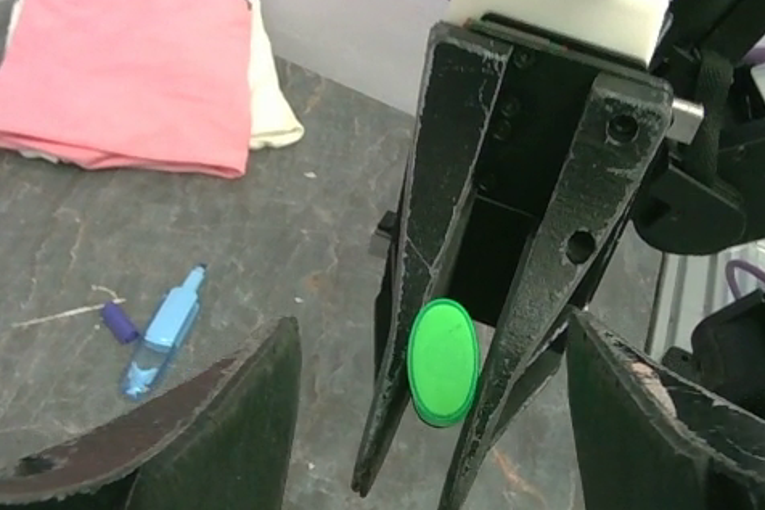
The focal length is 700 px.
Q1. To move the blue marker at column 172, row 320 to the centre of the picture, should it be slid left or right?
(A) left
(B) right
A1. (B) right

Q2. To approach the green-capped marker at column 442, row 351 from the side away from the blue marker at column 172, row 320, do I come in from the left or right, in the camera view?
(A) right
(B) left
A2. (A) right

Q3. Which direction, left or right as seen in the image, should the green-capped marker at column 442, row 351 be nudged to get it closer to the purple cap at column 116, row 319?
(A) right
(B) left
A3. (B) left

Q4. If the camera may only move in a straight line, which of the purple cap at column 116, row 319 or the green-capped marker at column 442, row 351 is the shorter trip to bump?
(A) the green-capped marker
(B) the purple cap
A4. (A) the green-capped marker

